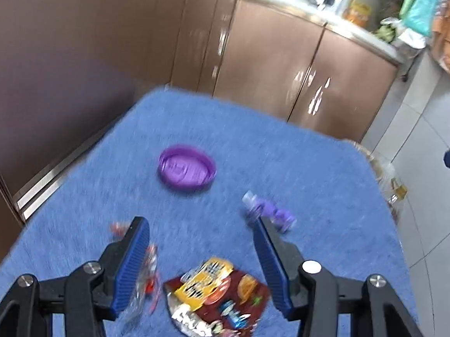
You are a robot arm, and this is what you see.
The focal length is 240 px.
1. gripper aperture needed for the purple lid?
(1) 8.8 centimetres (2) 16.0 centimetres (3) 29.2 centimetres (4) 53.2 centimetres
(1)
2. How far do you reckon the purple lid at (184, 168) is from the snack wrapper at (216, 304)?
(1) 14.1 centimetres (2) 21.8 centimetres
(2)
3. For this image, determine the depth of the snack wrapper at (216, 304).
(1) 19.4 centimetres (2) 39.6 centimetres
(1)
